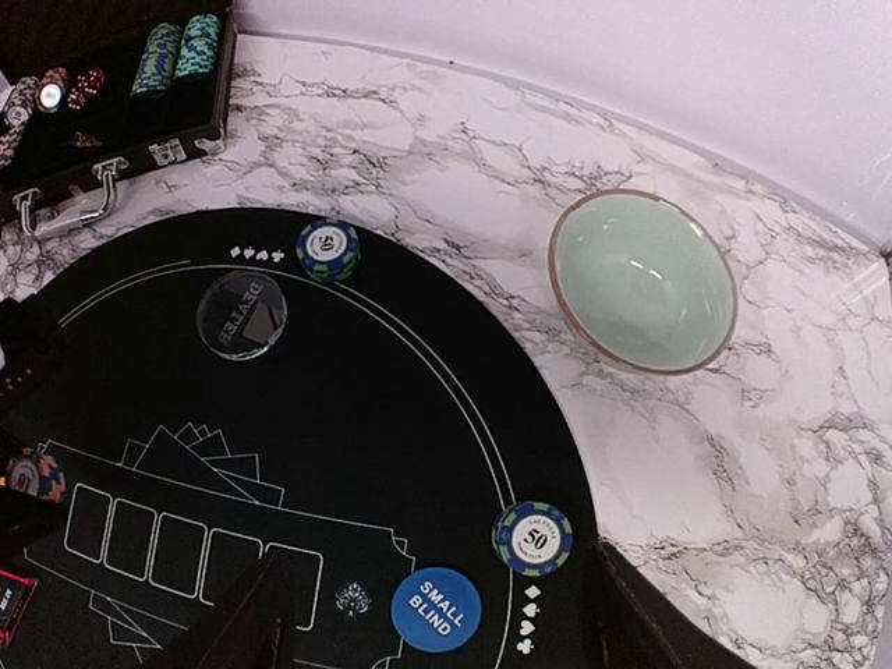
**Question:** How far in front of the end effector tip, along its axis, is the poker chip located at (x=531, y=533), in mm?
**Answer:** ~103 millimetres

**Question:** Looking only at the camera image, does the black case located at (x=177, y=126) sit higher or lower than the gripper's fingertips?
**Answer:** Higher

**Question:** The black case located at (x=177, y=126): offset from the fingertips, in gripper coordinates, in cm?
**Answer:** 20.6 centimetres to the left / 9.3 centimetres up / 30.5 centimetres forward

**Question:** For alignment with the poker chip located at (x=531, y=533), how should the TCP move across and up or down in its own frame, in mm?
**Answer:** 51 millimetres to the right / 110 millimetres down

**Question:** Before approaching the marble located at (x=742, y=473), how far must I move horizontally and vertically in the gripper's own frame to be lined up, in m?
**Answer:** 0.205 metres to the right / 0.115 metres down

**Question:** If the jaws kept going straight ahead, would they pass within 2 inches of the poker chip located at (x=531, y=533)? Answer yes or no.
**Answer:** No

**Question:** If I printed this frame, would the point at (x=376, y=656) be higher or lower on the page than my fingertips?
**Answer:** Lower

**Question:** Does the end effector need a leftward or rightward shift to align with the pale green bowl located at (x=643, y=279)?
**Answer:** Right

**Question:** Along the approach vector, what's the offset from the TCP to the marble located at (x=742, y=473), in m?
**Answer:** ~0.136 metres

